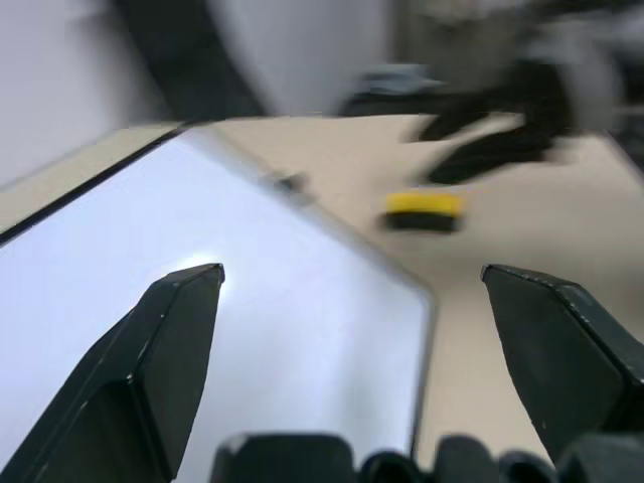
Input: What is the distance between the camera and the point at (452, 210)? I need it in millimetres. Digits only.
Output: 351
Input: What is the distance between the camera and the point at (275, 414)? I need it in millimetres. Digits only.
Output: 173
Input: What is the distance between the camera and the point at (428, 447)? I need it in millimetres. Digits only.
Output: 199
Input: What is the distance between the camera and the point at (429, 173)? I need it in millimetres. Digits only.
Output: 278
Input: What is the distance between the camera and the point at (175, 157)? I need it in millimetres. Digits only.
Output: 246
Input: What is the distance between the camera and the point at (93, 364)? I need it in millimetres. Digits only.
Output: 60
